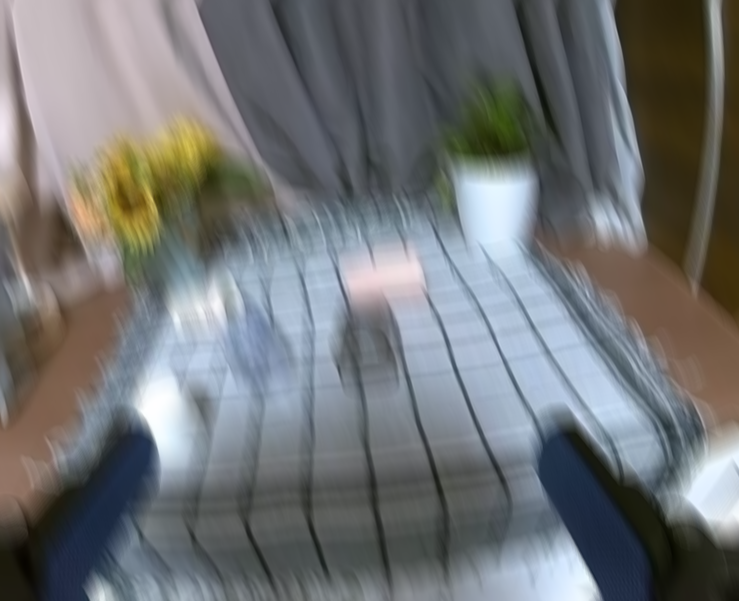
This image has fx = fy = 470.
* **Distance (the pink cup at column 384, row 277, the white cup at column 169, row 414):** 332 mm
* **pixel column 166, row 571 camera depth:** 418 mm
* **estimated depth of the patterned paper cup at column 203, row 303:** 628 mm
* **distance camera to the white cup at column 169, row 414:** 447 mm
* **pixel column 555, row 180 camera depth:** 756 mm
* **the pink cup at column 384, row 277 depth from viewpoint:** 637 mm
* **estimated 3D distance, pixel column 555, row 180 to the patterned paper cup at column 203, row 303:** 608 mm
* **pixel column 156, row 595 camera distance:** 447 mm
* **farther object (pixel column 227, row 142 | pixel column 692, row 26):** pixel column 227, row 142
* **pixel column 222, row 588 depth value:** 445 mm
